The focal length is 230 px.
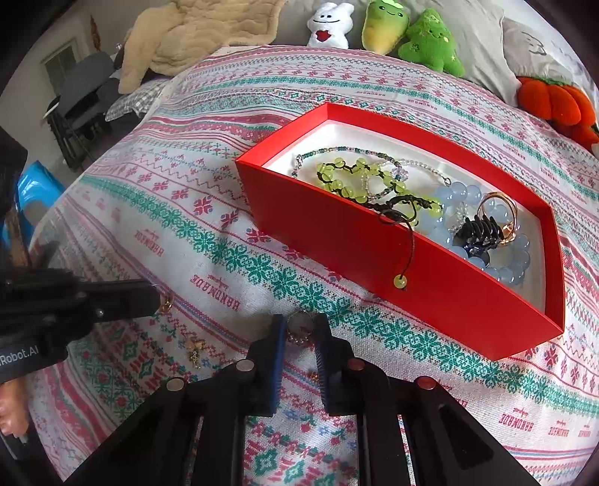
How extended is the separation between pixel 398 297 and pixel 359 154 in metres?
0.09

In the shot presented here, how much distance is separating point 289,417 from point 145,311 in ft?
0.31

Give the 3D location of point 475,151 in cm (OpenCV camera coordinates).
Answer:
(18.2, -11.7, 16.7)

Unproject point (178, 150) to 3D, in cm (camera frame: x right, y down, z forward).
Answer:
(-12.6, -11.6, 19.3)

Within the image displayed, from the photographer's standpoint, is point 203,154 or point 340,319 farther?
point 203,154

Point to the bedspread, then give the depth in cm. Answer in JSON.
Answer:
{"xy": [224, 209], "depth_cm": 16.2}

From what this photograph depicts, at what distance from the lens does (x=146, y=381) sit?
0.10 m

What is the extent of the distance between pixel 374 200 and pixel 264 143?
67mm

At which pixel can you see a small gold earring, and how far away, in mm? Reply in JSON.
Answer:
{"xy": [166, 304], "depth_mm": 127}

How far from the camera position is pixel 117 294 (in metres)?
0.09

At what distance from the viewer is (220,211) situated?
0.16 m

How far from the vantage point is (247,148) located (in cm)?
19.7

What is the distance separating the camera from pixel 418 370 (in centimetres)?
9.7

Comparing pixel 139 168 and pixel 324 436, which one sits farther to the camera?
pixel 139 168

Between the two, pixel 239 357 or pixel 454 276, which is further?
pixel 239 357

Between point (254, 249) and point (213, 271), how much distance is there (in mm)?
30

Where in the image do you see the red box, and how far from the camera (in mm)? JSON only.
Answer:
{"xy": [336, 239], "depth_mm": 104}

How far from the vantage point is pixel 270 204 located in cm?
11.8

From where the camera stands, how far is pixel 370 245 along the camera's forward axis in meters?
0.09

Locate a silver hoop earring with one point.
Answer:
(299, 327)

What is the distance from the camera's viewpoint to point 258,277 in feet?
0.43
